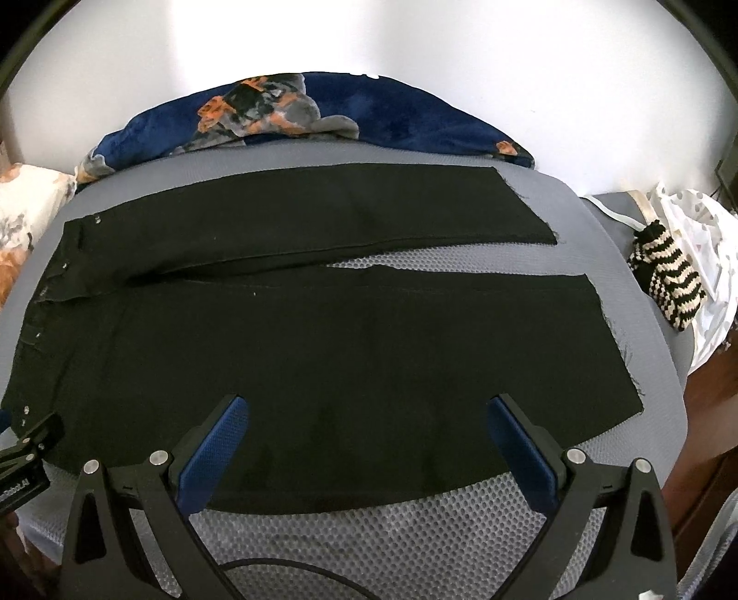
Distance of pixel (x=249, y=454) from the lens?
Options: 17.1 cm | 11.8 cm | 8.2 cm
17.1 cm

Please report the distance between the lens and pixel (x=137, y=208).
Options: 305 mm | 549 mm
305 mm

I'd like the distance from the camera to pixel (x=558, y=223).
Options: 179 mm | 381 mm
381 mm

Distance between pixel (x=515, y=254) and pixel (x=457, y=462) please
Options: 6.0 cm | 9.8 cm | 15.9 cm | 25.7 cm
25.7 cm

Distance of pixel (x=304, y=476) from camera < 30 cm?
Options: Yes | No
Yes

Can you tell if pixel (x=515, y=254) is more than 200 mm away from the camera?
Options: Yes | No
Yes

